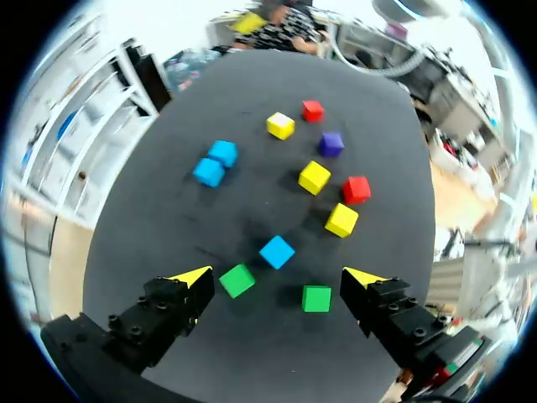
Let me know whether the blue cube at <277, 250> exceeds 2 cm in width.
yes
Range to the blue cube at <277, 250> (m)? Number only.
0.201
